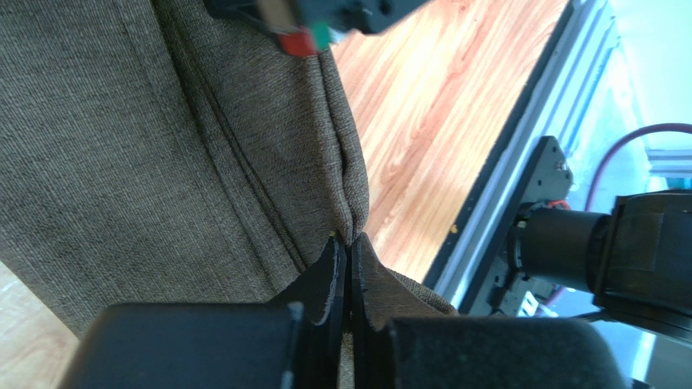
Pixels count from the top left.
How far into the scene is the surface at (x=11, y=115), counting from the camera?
About 111 mm.
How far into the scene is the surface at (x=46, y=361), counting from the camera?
About 128 mm.
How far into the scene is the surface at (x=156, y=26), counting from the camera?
About 131 mm.
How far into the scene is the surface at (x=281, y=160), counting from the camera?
About 141 mm.
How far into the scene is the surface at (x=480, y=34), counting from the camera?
About 268 mm.
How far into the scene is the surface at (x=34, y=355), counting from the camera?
About 126 mm.
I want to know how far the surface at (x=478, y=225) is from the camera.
About 287 mm.
